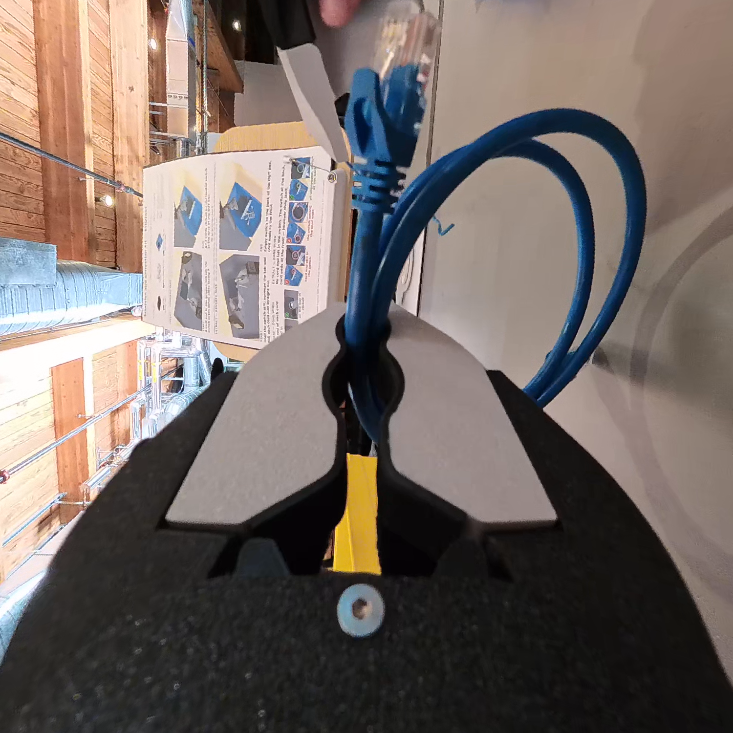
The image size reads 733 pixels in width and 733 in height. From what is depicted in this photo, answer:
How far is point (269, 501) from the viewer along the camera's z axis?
6.8cm

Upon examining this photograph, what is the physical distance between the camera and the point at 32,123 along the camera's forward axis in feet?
10.949

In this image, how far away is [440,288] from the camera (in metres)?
0.449

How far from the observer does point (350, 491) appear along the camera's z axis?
1.276 feet

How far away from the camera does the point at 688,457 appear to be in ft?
0.468

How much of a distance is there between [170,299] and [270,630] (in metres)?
0.723

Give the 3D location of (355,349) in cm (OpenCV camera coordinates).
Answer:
(-0.3, -0.5, 10.7)

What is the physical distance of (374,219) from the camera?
9.1 cm

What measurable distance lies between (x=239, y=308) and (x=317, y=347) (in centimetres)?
52.9

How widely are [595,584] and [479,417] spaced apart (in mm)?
34

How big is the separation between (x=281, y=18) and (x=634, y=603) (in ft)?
0.614

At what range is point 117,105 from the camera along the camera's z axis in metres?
4.461

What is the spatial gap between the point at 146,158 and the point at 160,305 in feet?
17.301

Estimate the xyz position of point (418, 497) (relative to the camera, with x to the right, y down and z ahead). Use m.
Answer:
(0.009, 0.022, 0.069)

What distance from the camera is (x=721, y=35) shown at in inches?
5.00

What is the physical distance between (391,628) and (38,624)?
4.6 centimetres

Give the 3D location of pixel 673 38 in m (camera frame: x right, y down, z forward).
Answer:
(0.121, -0.130, 0.145)

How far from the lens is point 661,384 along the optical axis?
0.153m
